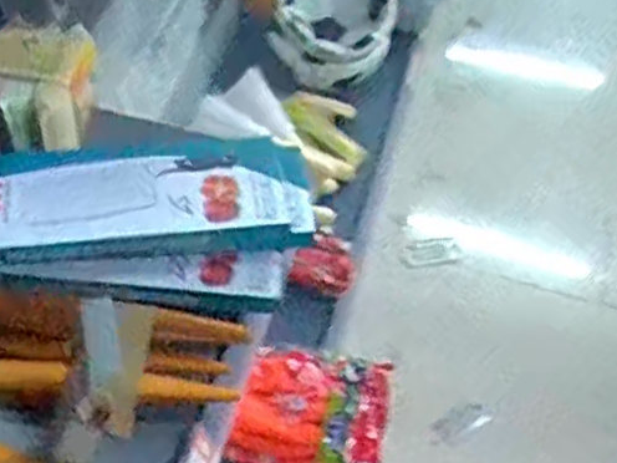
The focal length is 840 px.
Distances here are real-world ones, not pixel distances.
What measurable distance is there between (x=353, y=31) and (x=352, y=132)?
0.546 ft

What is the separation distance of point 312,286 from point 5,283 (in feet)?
2.10

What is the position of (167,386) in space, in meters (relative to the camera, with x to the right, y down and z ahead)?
(-0.110, 0.121, 0.644)

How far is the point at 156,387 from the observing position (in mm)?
641

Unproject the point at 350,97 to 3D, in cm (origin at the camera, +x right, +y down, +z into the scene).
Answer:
(7.0, -22.5, 142.7)

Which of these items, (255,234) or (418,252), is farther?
(418,252)

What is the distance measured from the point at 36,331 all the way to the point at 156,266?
109 millimetres

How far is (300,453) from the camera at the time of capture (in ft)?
3.51

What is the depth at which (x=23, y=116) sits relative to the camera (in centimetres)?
73.8

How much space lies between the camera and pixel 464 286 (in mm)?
1467

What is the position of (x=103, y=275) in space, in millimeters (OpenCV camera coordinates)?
(-167, 36, 674)

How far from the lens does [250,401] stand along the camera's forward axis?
1.09 meters

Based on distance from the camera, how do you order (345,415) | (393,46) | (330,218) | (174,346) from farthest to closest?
(393,46)
(330,218)
(345,415)
(174,346)

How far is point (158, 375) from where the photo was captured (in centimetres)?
64.3

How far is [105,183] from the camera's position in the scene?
688 millimetres

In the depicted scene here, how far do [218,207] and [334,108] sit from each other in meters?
0.79

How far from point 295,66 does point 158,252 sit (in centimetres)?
80.1

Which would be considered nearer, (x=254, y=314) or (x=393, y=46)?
(x=254, y=314)

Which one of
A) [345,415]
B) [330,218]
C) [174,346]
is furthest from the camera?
[330,218]

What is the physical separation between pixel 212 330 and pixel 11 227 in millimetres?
181

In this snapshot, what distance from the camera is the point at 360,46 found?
4.548ft

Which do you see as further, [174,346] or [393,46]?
[393,46]

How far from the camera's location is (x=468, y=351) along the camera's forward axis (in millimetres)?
1604
